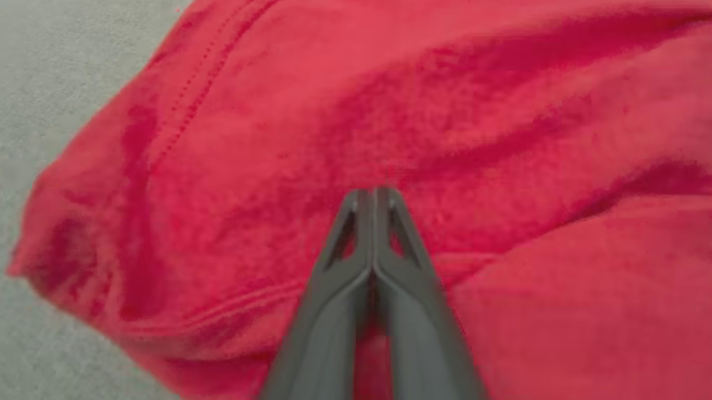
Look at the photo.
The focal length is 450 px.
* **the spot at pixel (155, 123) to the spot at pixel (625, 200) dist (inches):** 4.6
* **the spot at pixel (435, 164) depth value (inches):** 4.2
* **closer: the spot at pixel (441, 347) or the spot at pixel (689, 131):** spot at pixel (441, 347)
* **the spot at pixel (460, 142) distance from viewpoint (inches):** 4.1
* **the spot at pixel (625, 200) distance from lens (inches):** 3.8
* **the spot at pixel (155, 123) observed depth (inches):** 4.9
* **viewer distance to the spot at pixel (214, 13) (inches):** 5.4
